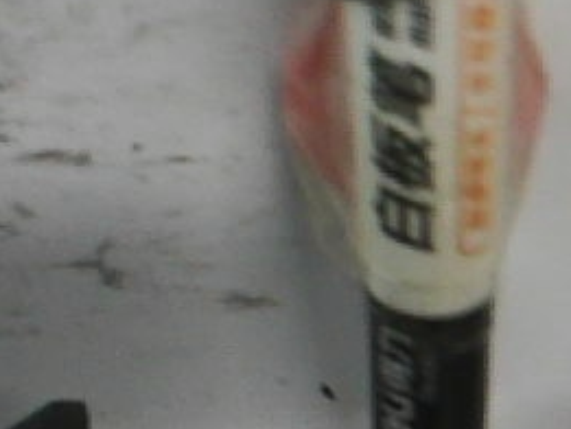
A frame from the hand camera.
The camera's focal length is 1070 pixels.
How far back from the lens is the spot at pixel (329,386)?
about 16.1 centimetres
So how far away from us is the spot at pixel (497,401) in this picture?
about 16.6 centimetres
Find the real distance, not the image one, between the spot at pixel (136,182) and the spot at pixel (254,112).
about 1.8 centimetres
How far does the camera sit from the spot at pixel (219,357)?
about 15.8 centimetres
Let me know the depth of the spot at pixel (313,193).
about 13.3 centimetres
